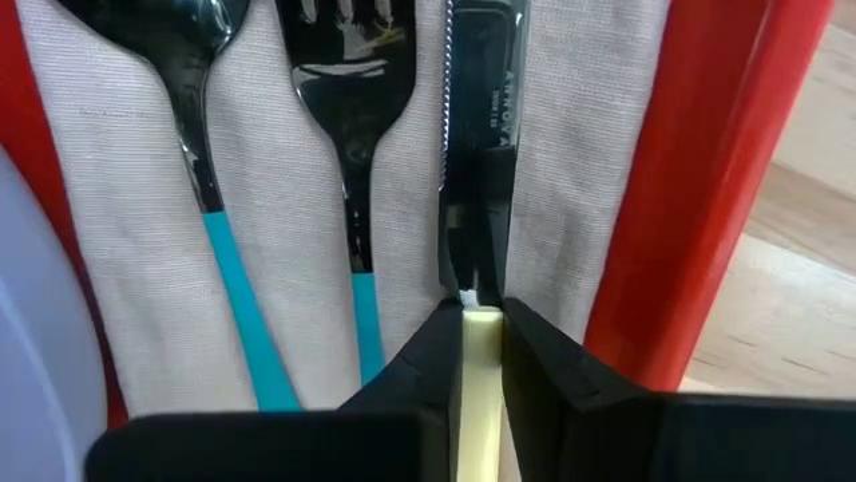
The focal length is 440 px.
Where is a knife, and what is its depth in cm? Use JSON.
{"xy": [486, 22], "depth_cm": 8.1}
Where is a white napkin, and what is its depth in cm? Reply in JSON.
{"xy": [595, 35], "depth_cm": 7.8}
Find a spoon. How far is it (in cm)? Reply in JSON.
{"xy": [177, 32], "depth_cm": 8.4}
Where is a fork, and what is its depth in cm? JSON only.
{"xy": [349, 38], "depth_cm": 8.4}
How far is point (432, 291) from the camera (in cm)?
10.8
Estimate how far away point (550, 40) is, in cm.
7.9
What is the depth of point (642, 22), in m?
0.078
